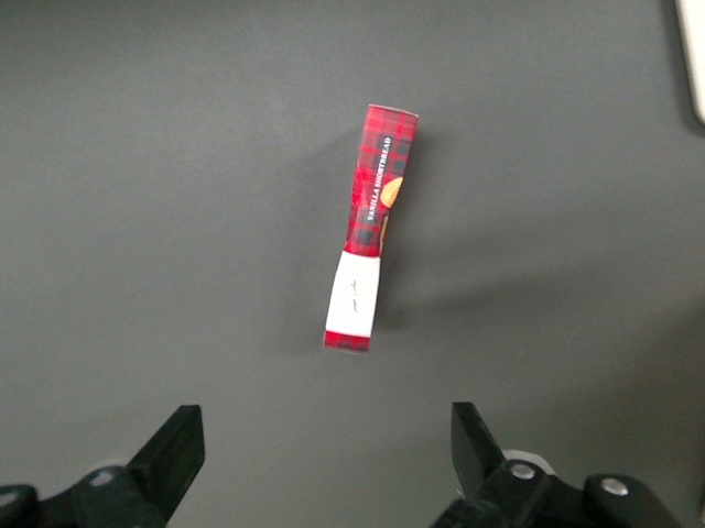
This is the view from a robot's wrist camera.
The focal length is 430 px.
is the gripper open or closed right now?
it's open, with its two fingers spread apart.
When you look at this photo, can you tell me which of the two, the box at (368,227) or point (286,304), is positioned farther away from the camera that took it? Answer in a sentence.
In this photo, of the box at (368,227) and point (286,304), the more distant one is point (286,304).
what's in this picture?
a slim red plaid package of vanilla shortbread sits on a plain grey surface, with two black gripper fingers poking in at the bottom and a bit of something white at the top right edge.
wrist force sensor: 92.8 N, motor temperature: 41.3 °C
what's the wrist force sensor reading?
92.8 N
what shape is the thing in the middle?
it's a long, thin rectangular box shape.
